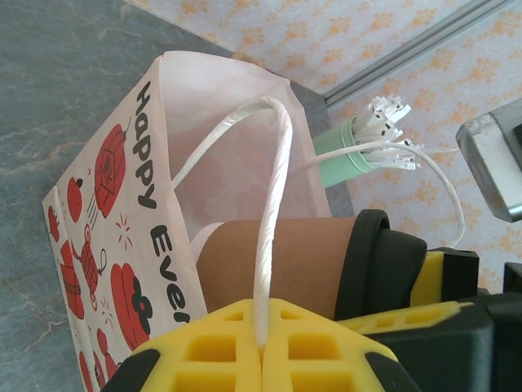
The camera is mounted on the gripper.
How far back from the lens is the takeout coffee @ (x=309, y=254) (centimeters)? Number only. 13.2
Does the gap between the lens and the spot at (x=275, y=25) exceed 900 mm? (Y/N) N
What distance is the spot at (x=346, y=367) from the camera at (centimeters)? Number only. 5.9
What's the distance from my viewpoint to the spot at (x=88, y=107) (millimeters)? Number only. 404
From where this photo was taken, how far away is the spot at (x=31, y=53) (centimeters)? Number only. 37.5
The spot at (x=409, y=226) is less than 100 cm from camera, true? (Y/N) Y
